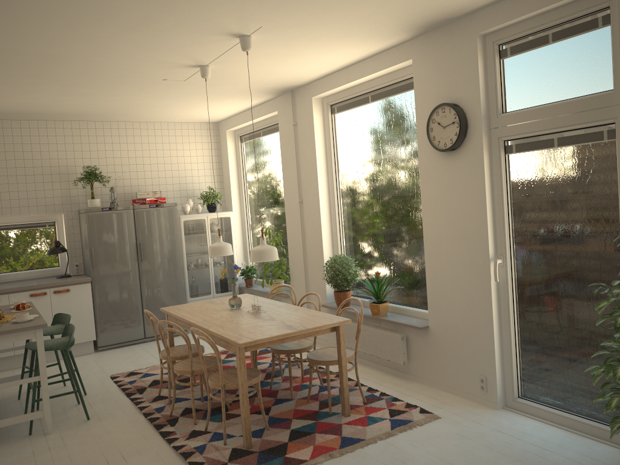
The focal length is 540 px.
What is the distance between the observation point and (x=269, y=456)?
11.5ft

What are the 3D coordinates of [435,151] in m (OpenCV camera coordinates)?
(1.00, -0.61, 4.28)

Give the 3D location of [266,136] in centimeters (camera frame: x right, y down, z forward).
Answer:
(-57, -121, 705)

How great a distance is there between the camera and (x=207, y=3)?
10.8 feet

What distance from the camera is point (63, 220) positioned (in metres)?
6.82

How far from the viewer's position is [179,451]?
362 centimetres

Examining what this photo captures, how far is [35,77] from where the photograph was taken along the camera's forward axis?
4.69 m

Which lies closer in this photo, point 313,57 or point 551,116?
point 551,116

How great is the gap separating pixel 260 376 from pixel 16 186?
446 cm

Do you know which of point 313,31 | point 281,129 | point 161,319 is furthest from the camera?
point 161,319

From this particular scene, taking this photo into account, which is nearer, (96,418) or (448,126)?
(448,126)

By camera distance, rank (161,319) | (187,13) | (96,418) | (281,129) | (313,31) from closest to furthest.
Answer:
(187,13) < (313,31) < (96,418) < (281,129) < (161,319)

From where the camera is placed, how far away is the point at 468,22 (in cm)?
389

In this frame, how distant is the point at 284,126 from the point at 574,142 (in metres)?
3.53

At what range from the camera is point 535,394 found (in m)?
3.83

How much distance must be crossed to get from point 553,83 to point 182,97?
3.89 meters

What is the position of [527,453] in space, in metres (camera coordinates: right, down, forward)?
(1.34, 1.39, 3.30)

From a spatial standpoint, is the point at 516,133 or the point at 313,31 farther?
the point at 313,31

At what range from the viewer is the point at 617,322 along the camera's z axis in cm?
263

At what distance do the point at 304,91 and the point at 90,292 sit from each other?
3493 millimetres

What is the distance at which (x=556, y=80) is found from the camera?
3480 millimetres

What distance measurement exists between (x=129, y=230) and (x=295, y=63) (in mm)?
3227

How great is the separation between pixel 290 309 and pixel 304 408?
2.61 feet
